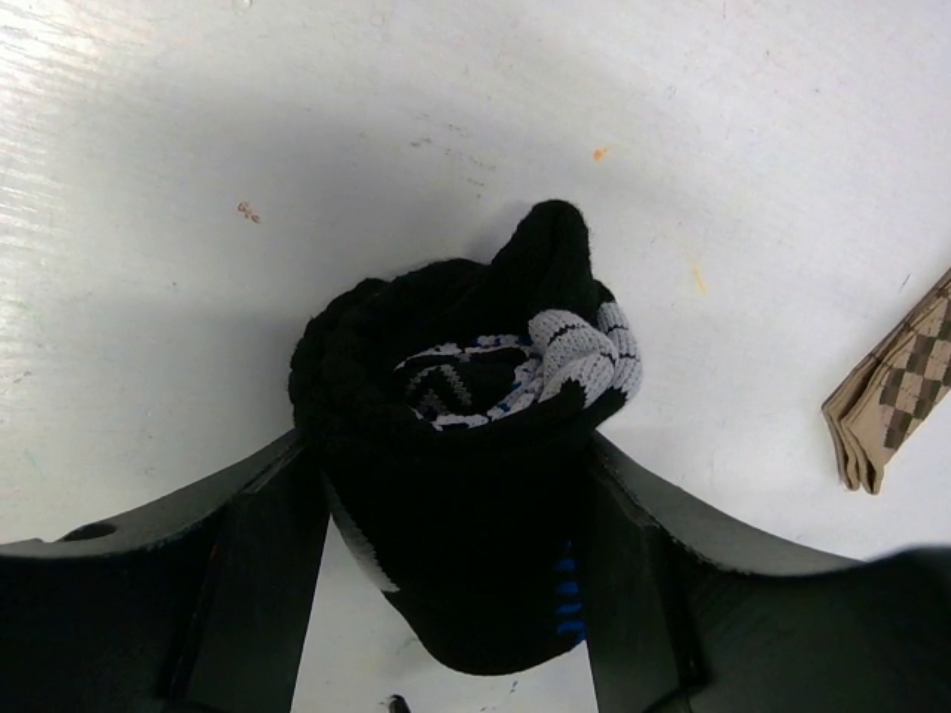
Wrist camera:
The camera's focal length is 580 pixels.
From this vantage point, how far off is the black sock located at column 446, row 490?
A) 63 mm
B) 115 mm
B) 115 mm
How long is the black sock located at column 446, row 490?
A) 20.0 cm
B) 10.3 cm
B) 10.3 cm
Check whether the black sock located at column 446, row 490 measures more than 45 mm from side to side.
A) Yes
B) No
A) Yes
